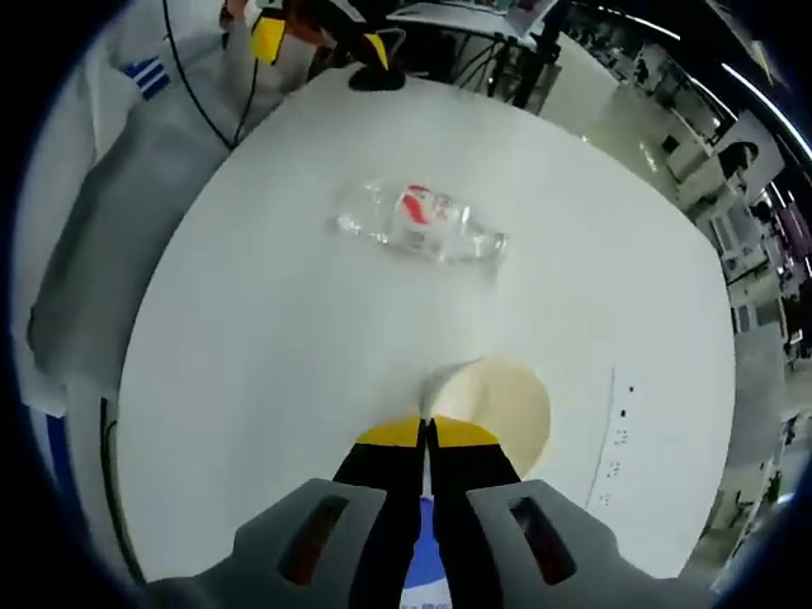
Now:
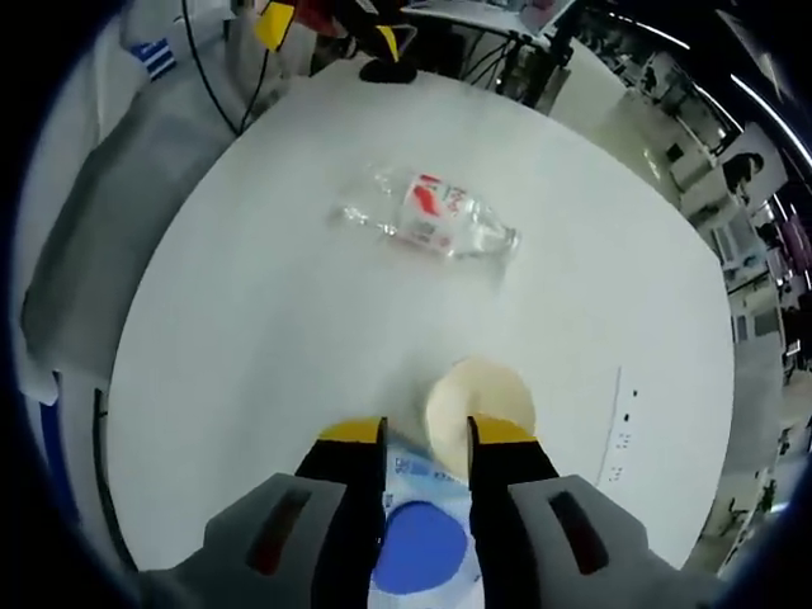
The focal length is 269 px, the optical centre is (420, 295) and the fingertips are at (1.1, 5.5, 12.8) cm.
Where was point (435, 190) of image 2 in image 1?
[424, 199]
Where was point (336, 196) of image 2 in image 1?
[332, 205]
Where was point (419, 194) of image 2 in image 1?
[408, 204]
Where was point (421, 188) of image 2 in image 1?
[410, 197]
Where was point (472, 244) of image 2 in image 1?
[464, 248]
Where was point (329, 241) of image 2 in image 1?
[326, 249]
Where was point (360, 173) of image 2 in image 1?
[354, 181]
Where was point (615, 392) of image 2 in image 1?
[611, 389]
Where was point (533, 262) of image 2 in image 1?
[528, 262]
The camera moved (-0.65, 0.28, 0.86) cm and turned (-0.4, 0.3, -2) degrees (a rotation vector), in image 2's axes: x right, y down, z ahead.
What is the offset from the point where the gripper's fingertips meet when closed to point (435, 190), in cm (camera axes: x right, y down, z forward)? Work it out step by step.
Match in image 1: (424, 199)
Lens distortion: small
With the camera's turn undone = (424, 199) rotated by (0.4, -0.3, 2) degrees = (426, 197)
Shift in x = 426 - 435 = -9 px, too small to triangulate
Depth: about 20.8 cm
Right of the camera: about 1.2 cm
Down from the camera: about -8.6 cm
From the fingertips = (right, down, depth) - fingertips = (1.2, -8.6, 20.8) - (1.1, 5.5, 12.8) = (0.1, -14.1, 8.0) cm
Between the fingers? no
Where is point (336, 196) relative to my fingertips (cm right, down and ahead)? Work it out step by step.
Match in image 1: (332, 205)
Lens distortion: small
With the camera's turn undone = (332, 205) rotated by (0.4, -0.3, 2) degrees = (333, 200)
Shift in y = 200 - 196 = 4 px, too small to triangulate
Depth: about 25.9 cm
Right of the camera: about -8.8 cm
Down from the camera: about -10.5 cm
From the fingertips = (right, down, depth) - fingertips = (-8.8, -10.5, 25.9) - (1.1, 5.5, 12.8) = (-9.9, -16.0, 13.1) cm
Between the fingers? no
